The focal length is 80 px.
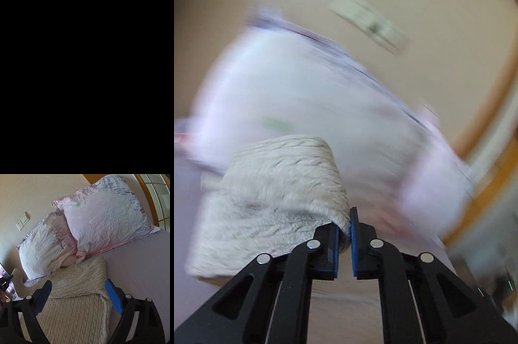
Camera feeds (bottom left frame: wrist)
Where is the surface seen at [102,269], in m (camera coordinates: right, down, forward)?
(0.062, 0.036, 0.274)

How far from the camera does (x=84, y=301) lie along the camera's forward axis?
0.677 ft

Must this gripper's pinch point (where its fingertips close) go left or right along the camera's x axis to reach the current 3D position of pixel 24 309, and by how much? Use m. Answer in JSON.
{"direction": "left", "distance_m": 0.043}

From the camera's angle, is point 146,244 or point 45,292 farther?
point 146,244

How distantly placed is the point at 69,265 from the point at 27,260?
33.2 centimetres

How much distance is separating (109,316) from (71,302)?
0.418ft

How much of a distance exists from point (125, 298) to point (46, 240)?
0.45 metres

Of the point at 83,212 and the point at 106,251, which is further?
the point at 106,251

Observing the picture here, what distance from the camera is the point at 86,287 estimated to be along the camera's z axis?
25.1 cm

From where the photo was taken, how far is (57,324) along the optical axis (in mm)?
168

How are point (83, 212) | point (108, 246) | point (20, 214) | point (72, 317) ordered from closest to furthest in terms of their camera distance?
point (72, 317), point (83, 212), point (108, 246), point (20, 214)

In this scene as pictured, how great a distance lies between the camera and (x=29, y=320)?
3.6 cm

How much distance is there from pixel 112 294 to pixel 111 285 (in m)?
0.01

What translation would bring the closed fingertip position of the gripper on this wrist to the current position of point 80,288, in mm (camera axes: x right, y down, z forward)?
(-6, 64, 131)

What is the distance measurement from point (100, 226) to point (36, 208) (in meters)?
0.49

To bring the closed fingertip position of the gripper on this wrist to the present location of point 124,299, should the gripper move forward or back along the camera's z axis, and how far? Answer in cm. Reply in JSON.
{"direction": "back", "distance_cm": 5.9}

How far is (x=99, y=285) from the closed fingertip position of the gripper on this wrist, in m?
0.12

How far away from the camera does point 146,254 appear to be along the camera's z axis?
0.22 m

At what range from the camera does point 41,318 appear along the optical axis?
20.4 cm

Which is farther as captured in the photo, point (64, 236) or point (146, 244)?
point (64, 236)

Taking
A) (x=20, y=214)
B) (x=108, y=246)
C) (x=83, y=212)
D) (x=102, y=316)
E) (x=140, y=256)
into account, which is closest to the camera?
(x=102, y=316)

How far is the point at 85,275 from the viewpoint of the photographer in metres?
0.30

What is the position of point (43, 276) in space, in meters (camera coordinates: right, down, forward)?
(-0.291, 0.129, 0.505)

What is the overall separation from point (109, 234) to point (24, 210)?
26.02 inches

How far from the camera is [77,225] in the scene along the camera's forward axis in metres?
0.35

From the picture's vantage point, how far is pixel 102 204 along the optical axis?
273mm

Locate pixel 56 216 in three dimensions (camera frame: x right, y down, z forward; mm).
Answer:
(-158, -242, 387)
